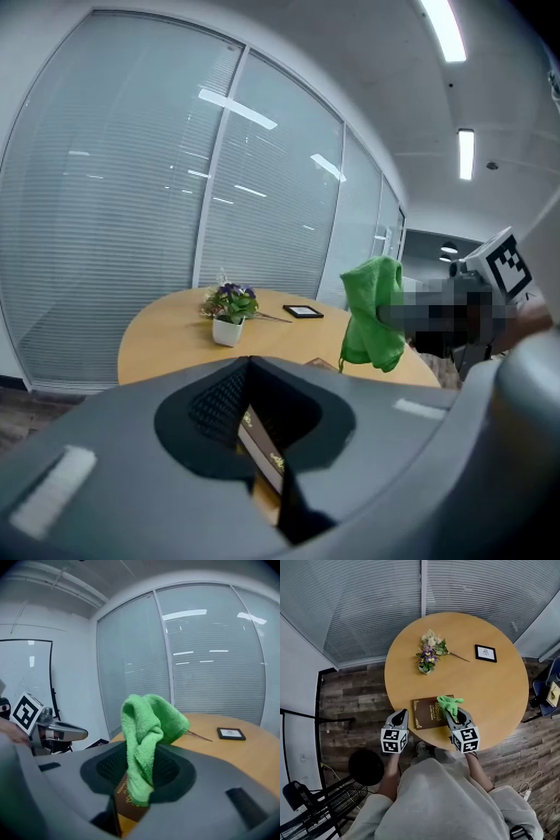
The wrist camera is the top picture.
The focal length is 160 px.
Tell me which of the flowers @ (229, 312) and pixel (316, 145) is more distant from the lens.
pixel (316, 145)
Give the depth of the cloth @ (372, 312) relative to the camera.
0.191 metres
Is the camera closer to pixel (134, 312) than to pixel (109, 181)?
no
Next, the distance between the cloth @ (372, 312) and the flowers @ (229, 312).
0.272 metres
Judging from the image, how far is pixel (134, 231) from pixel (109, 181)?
0.249 metres
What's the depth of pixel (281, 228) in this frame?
1.050 metres
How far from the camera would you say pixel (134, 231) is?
0.520 metres
